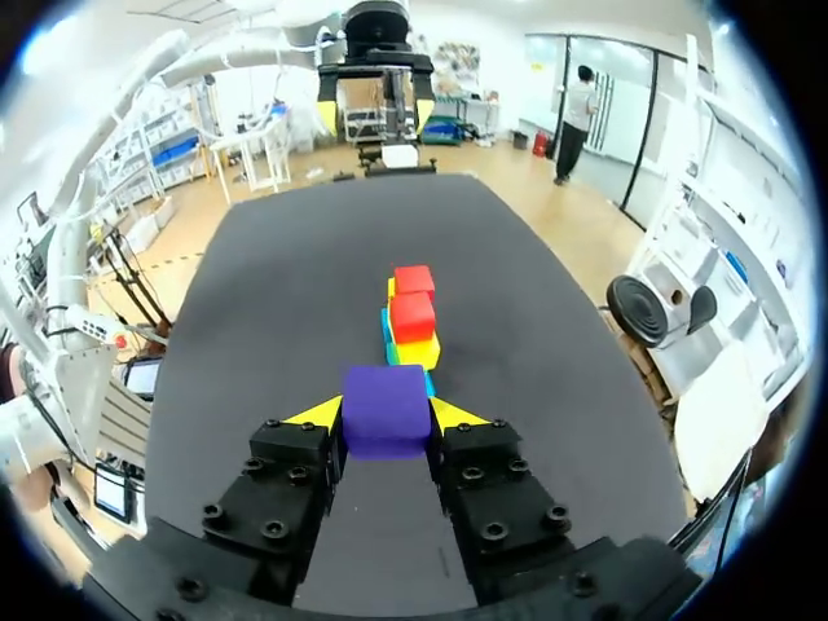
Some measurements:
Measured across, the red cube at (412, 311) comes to 33 mm.
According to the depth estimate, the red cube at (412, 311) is 209 mm from the camera.
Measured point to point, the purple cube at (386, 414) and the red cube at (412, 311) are 129 mm apart.
